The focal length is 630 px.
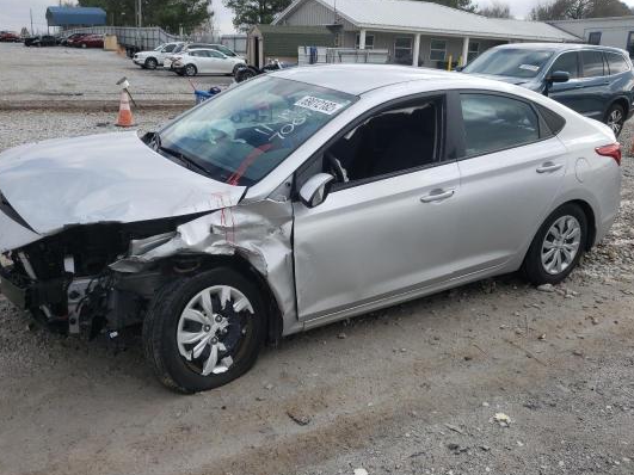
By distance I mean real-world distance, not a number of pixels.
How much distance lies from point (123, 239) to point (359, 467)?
1.65 meters

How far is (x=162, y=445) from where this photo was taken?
119 inches

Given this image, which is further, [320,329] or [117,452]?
[320,329]

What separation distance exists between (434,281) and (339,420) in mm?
1269

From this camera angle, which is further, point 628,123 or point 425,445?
point 628,123

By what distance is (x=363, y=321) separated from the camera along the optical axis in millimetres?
4354

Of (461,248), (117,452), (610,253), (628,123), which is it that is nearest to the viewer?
(117,452)

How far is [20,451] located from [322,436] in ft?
4.72

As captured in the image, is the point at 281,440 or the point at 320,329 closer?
the point at 281,440

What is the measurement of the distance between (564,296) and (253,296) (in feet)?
8.85

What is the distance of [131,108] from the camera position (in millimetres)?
15391

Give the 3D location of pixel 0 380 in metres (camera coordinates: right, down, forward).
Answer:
(-1.76, 0.79, 3.45)

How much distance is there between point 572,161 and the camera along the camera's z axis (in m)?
4.75

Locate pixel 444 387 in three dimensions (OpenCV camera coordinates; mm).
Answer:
(731, 858, 3638)

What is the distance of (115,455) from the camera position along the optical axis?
2.94 meters

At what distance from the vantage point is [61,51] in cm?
5347

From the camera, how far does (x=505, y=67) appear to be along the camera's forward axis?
11.0 meters

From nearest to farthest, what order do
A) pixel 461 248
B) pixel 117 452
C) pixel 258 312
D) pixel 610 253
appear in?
pixel 117 452 < pixel 258 312 < pixel 461 248 < pixel 610 253

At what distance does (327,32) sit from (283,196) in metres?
29.5

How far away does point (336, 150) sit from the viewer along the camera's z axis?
3.72m

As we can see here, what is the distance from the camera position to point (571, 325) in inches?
176

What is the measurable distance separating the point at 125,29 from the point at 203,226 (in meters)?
62.8

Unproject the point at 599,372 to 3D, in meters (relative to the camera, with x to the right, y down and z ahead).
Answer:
(1.71, 0.82, 3.87)
